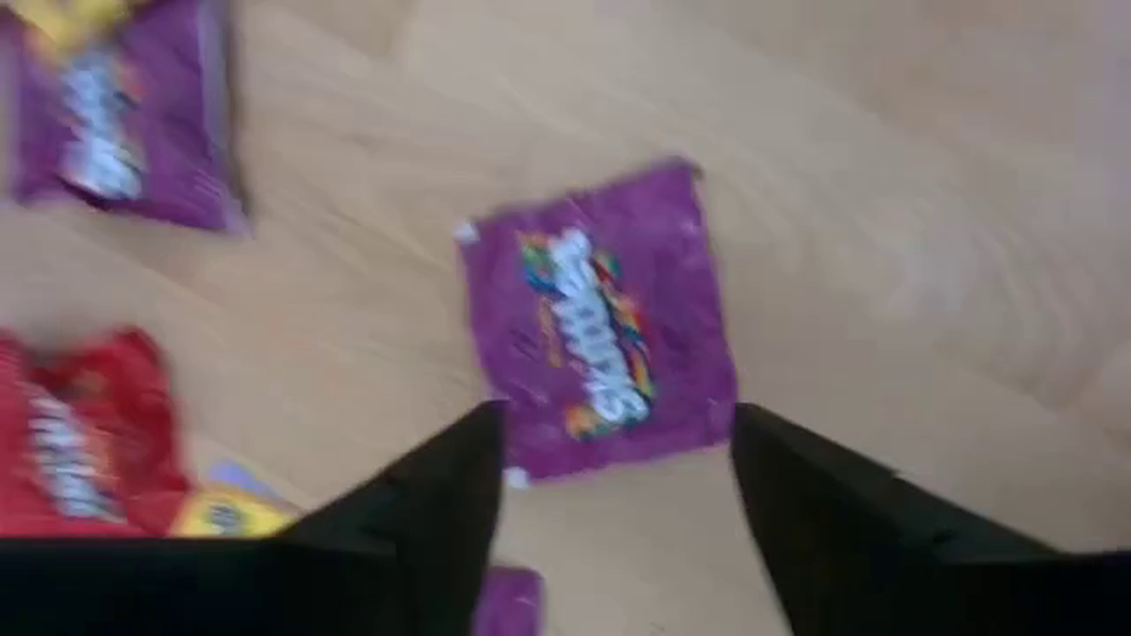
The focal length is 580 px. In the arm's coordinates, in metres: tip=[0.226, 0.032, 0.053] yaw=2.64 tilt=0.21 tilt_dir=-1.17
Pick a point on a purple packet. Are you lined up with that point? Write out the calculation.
Purple packet: at (601, 345)
Spot straight below the gripper: (637, 344)
Offset right in the picture ≈ -0.010 m
Offset up in the picture ≈ -0.001 m
Picture right, in the arm's axes = (cos(yaw), sin(yaw)) = (cos(2.64), sin(2.64)) = (-0.877, 0.481)
Picture up, in the arm's axes = (-sin(yaw), cos(yaw)) = (-0.481, -0.877)
Move = offset right * picture right + offset up * picture up = -0.010 * (-0.877, 0.481) + (-0.001) * (-0.481, -0.877) = (0.009, -0.004) m
Goal = tip + move = (0.226, 0.032) + (0.009, -0.004) = (0.235, 0.028) m
Length of the move = sqrt(0.009^2 + (-0.004)^2) = 0.010 m
Lined up (within 0.02 m)? 0.010 < 0.02, so yes
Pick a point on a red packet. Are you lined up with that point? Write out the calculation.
Red packet: at (80, 440)
Spot straight below the gripper: (637, 344)
Offset right in the picture ≈ -0.182 m
Offset up in the picture ≈ -0.038 m
Picture right, in the arm's axes = (cos(yaw), sin(yaw)) = (cos(2.64), sin(2.64)) = (-0.877, 0.481)
Picture up, in the arm's axes = (-sin(yaw), cos(yaw)) = (-0.481, -0.877)
Move = offset right * picture right + offset up * picture up = -0.182 * (-0.877, 0.481) + (-0.038) * (-0.481, -0.877) = (0.178, -0.054) m
Goal = tip + move = (0.226, 0.032) + (0.178, -0.054) = (0.404, -0.022) m
Length of the move = sqrt(0.178^2 + (-0.054)^2) = 0.186 m
Lined up (within 0.02 m)? 0.186 >= 0.02, so no
